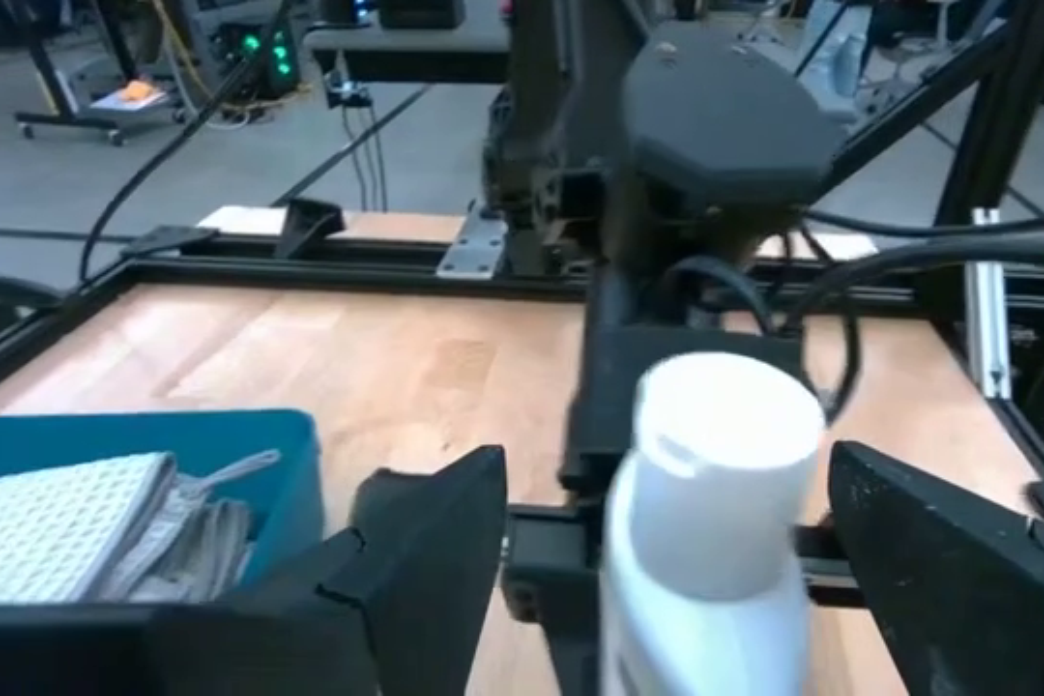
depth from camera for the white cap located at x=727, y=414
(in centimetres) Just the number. 9.2
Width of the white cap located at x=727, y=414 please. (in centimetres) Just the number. 2.5
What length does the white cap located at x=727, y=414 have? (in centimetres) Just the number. 3.8
